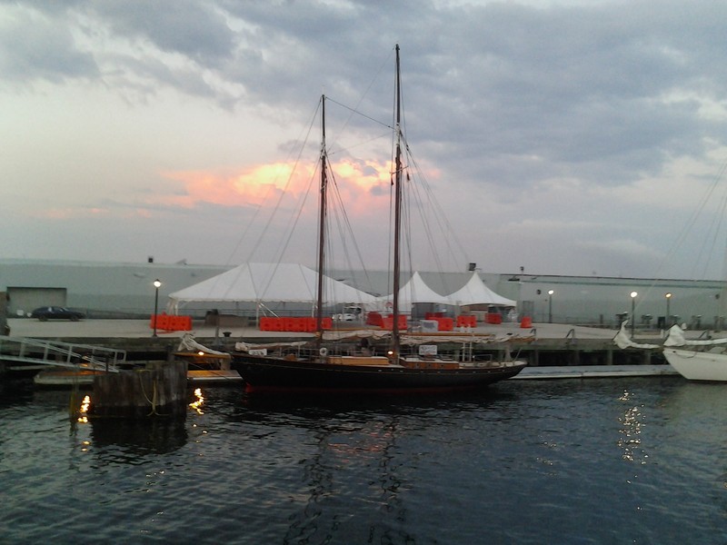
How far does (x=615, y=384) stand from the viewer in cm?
2998

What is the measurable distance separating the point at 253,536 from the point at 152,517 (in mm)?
2332

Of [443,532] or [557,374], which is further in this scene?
[557,374]

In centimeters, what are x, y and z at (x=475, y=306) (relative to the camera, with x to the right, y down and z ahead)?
(1018, 309, 5100)

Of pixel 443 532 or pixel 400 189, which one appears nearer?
pixel 443 532

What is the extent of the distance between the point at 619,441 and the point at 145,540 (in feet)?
47.8

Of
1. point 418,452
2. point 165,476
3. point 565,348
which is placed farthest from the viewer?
point 565,348

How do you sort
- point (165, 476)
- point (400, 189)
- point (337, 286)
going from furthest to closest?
point (337, 286), point (400, 189), point (165, 476)

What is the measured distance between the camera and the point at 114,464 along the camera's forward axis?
47.8 ft

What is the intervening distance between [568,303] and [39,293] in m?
49.4

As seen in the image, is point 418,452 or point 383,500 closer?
point 383,500

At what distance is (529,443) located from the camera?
17.8 metres

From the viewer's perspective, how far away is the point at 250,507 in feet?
39.9

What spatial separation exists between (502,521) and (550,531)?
97cm

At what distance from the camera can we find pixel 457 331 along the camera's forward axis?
3303 cm

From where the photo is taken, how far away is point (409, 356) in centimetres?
2736

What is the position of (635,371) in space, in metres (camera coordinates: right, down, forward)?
(15.90, 5.76, 32.84)

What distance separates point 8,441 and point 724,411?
26.2 m

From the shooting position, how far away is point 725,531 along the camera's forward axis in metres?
11.7

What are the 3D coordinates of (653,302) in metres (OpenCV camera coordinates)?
(30.29, 3.18, 58.66)

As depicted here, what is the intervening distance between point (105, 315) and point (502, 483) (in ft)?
120

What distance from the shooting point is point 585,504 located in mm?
12867

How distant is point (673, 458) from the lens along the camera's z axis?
16.7 meters
